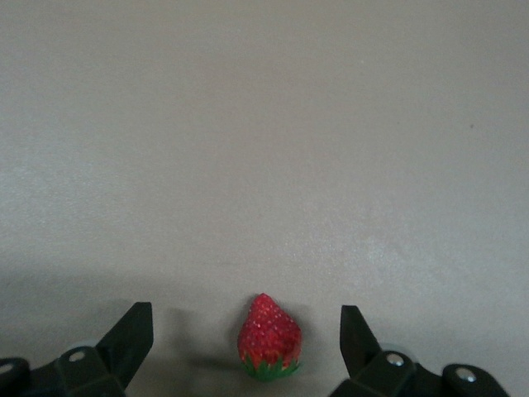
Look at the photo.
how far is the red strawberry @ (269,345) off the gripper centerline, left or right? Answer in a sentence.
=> The arm's lateral step to align the jaws with the red strawberry @ (269,345) is 1.1 cm to the right.
